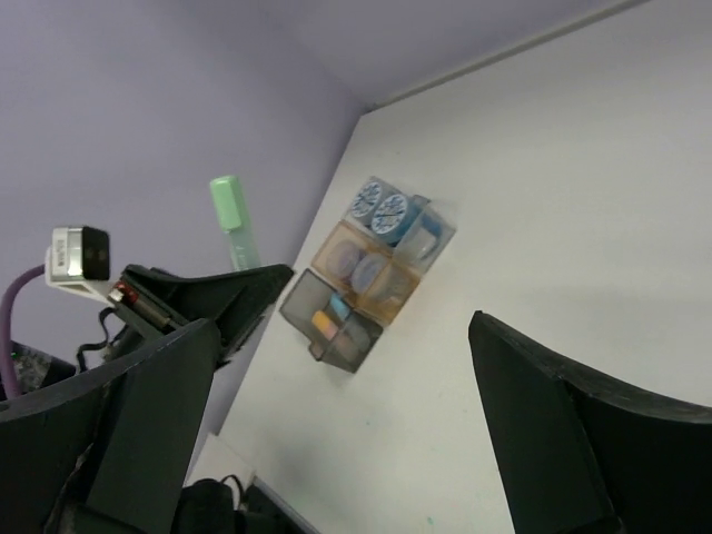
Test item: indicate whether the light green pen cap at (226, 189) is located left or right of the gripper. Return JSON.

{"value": "left"}

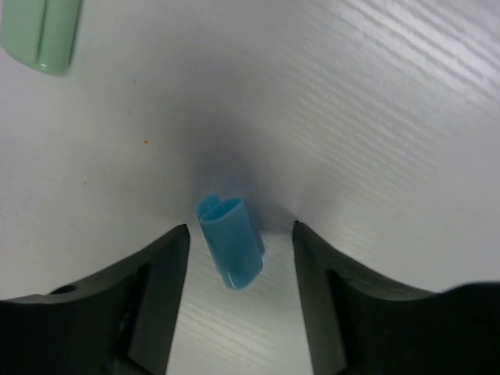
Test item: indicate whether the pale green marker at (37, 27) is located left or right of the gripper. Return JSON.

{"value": "left"}

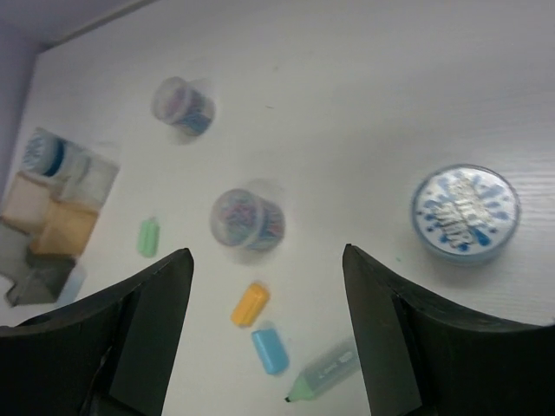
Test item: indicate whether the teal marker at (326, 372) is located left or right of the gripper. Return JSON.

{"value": "right"}

